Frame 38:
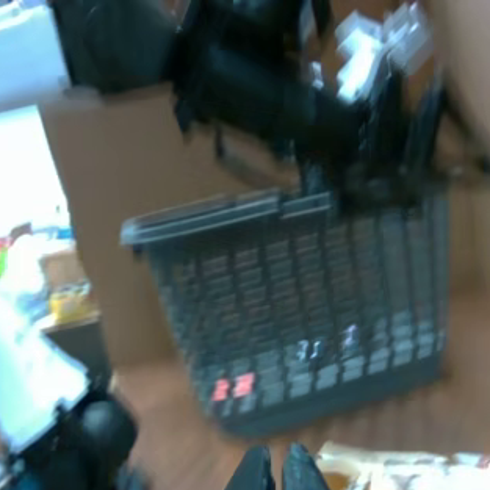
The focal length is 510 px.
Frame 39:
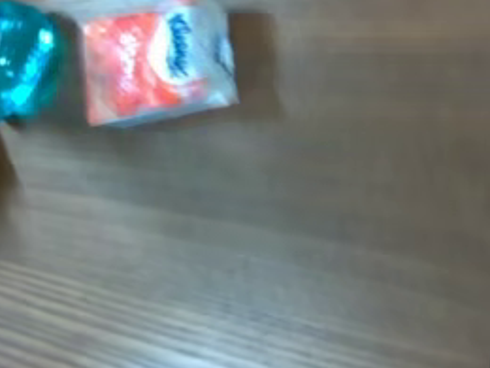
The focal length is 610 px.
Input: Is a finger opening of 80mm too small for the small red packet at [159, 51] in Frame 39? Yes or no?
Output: No.
